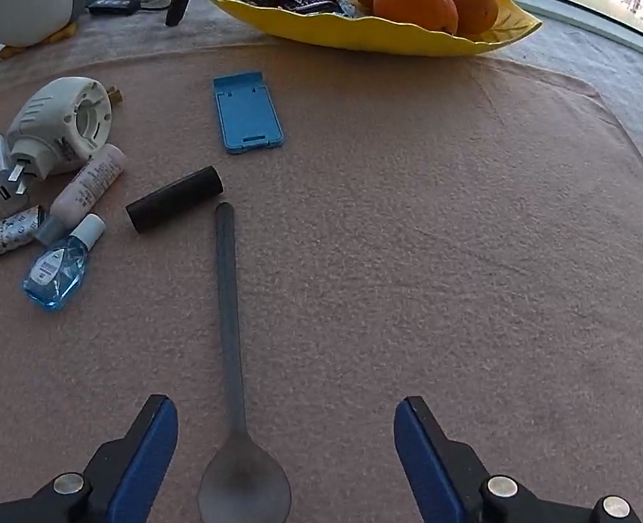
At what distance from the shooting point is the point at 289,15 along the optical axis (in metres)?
0.250

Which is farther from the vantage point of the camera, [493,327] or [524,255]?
[524,255]

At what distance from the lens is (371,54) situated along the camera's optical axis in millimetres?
317

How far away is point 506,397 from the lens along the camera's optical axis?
0.173 m

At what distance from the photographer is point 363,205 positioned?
0.740ft

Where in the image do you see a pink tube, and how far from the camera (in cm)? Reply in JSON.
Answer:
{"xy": [90, 182], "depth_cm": 20.3}

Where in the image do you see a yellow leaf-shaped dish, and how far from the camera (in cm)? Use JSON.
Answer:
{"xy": [369, 27], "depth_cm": 25.1}

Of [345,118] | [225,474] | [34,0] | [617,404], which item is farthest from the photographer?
[34,0]

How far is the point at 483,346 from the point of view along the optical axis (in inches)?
7.31

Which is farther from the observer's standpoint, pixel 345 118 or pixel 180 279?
pixel 345 118

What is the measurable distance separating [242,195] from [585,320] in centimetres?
20.4

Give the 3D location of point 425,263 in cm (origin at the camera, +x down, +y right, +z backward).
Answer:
(0.0, 5.3, -20.9)

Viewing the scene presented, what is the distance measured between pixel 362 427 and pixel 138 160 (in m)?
0.200

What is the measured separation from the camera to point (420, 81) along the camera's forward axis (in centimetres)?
30.0

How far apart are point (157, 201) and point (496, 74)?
0.303 metres

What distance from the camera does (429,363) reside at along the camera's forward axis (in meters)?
0.180

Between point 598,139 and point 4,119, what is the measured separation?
0.507 meters

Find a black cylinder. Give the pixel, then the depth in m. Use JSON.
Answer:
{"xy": [174, 208], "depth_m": 0.206}

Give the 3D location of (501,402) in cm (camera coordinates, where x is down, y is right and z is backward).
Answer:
(6.3, 8.4, -17.1)

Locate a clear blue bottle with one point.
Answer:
(59, 268)

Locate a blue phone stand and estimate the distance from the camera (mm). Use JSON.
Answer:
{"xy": [247, 113], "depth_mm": 256}

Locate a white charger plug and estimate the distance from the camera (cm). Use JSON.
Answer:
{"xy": [3, 177], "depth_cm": 19.1}

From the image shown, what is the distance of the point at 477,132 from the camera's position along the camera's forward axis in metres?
0.271
